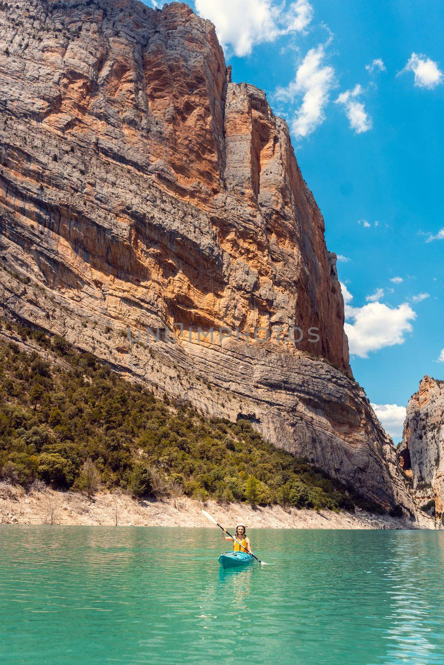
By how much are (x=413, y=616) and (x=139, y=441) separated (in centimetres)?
3442

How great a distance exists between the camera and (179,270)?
69.9 metres

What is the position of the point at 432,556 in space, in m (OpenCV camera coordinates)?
(10.47, 11.14, 25.91)

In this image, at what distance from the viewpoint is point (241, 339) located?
71.1 metres

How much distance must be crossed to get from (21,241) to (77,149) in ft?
60.1

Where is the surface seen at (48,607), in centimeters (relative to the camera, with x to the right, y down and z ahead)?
(-324, 514, 973)

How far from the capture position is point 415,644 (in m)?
8.73

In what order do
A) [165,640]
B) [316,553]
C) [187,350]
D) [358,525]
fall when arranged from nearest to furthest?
[165,640] → [316,553] → [358,525] → [187,350]

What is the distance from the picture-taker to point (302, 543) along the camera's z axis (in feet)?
92.0

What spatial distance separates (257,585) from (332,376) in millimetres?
61304

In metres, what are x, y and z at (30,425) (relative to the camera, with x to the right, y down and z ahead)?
(-13.52, 6.55, 36.78)

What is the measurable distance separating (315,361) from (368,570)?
5682cm

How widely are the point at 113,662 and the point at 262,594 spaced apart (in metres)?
6.50

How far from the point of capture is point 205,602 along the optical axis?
11.3 metres

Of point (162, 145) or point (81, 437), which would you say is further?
point (162, 145)

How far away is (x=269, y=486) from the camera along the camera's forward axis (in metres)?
46.8

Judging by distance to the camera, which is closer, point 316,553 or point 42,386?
point 316,553

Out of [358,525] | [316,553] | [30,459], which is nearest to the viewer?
[316,553]

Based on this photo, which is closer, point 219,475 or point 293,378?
point 219,475

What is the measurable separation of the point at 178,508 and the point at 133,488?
369 centimetres

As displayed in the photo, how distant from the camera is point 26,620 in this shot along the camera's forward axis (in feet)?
28.9

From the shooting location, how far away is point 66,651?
7.39m

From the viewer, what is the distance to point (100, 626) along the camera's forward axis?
28.3 feet
